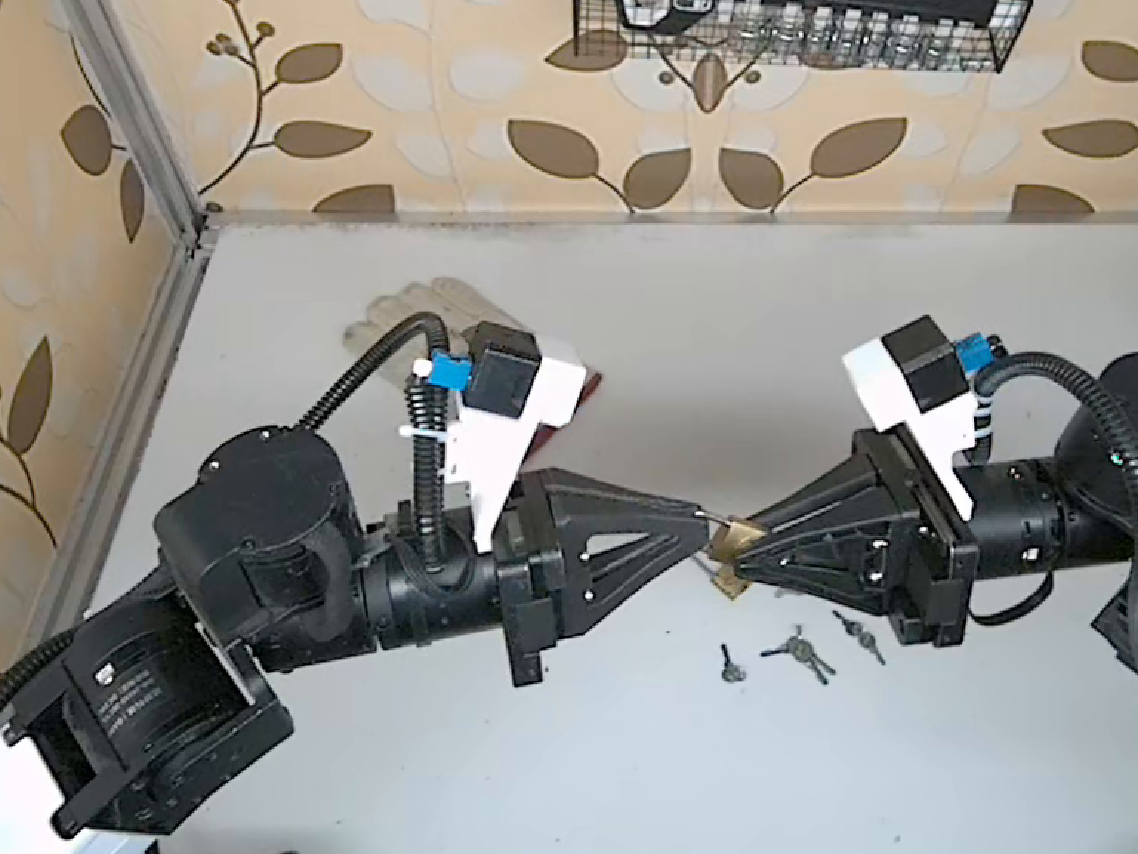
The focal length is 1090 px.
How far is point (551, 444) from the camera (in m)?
1.048
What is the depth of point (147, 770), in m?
0.413
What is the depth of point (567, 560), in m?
0.482
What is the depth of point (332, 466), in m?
0.421
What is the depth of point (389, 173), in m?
1.211
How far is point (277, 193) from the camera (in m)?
1.250
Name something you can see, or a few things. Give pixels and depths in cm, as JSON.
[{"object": "black padlock loose keys", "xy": [802, 650], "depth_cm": 90.8}]
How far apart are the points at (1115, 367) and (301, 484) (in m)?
0.350
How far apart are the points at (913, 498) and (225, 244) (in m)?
0.952
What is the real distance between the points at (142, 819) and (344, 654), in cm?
9.6
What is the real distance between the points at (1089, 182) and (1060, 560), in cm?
81.2
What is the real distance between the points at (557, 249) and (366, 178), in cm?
22.9
